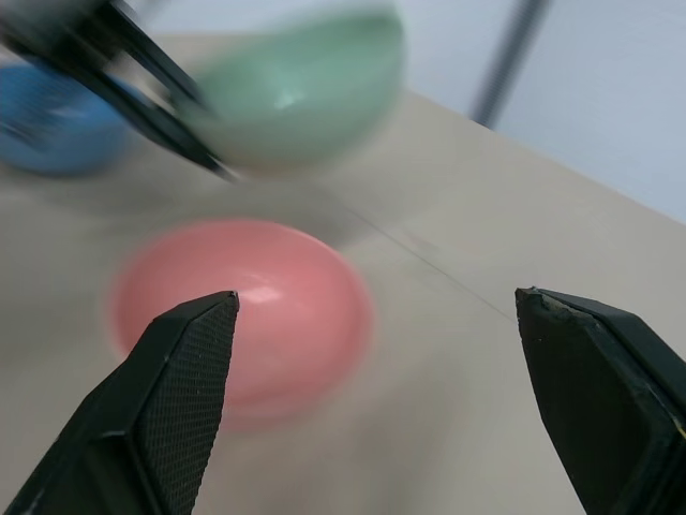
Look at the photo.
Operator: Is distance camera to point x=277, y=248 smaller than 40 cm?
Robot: Yes.
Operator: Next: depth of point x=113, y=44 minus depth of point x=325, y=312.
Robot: -6.1 cm.
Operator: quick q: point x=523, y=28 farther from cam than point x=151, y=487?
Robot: Yes.
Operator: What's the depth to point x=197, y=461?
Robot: 7.4 cm.
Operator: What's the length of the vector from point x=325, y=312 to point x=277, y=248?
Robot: 5.3 cm.
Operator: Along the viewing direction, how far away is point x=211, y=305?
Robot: 8.7 cm.
